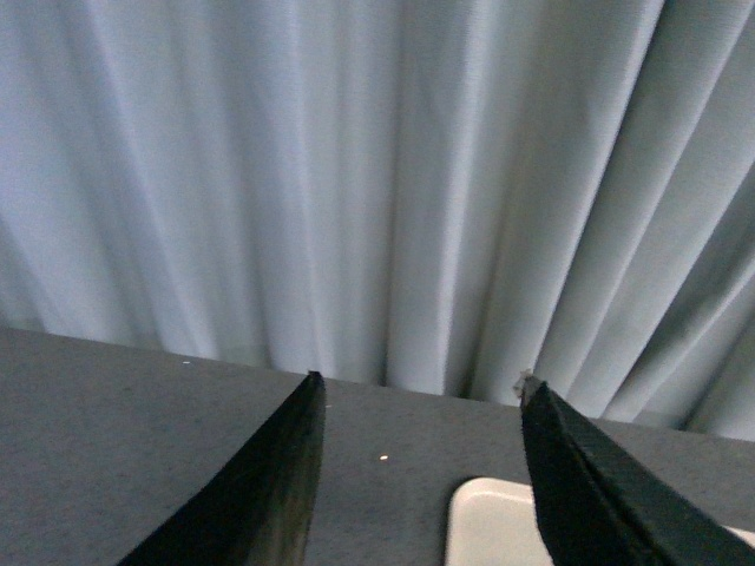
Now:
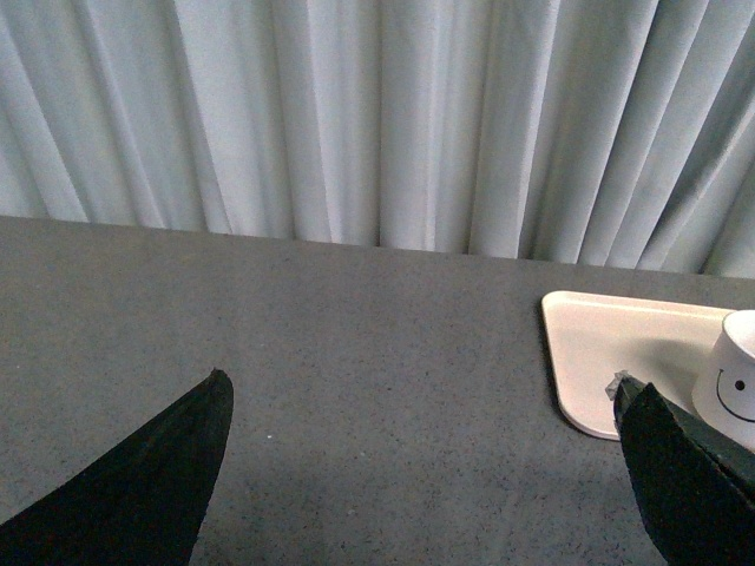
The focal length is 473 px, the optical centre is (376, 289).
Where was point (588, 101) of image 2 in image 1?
[534, 209]
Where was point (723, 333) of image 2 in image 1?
out of view
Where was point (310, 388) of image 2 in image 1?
out of view
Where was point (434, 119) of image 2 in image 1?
[320, 213]
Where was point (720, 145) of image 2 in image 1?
[723, 280]
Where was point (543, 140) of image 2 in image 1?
[474, 251]
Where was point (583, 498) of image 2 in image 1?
out of view
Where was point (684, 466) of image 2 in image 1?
on the gripper
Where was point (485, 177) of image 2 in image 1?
[395, 292]
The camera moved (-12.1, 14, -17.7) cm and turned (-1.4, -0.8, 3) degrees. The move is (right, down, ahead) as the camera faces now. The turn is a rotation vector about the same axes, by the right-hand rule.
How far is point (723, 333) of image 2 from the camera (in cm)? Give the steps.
In image 1: out of view, so can't triangulate
Depth ≈ 38.5 cm
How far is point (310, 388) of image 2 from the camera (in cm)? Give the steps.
In image 1: out of view, so can't triangulate
Depth ≈ 44.0 cm
